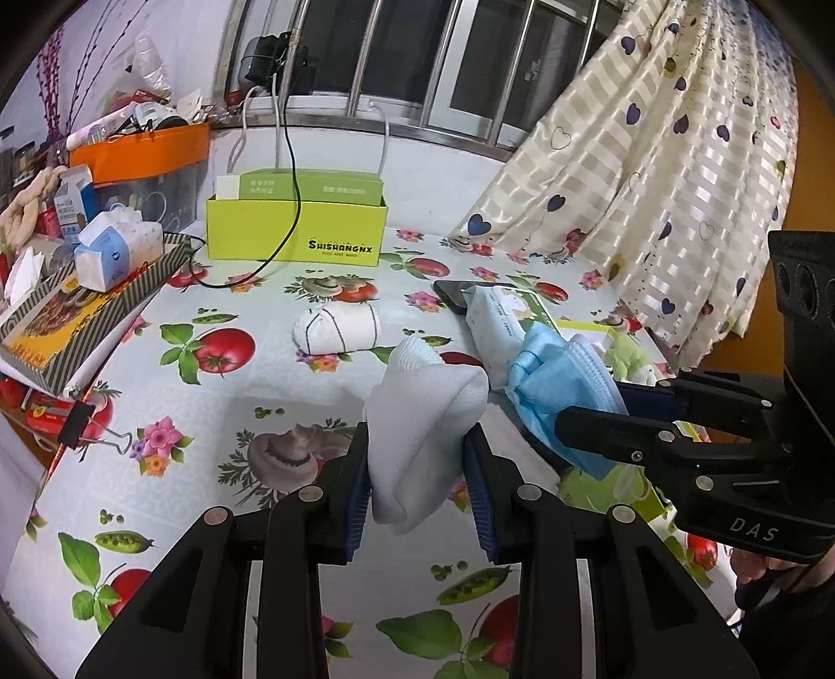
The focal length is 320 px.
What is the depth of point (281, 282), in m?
0.398
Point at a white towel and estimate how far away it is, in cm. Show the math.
Position in the image: (334, 326)
Edges: (292, 331), (379, 323)
Apparent size = √((379 - 292)² + (331 - 323)²) = 87 px
Actual size ≈ 8.4 cm
Distance = focal length × actual size / apparent size = 320 × 8.4 / 87 = 30.9 cm
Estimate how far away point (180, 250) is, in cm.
37.8
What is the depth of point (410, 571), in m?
0.173
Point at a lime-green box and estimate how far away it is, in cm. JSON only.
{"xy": [245, 230], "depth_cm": 39.7}
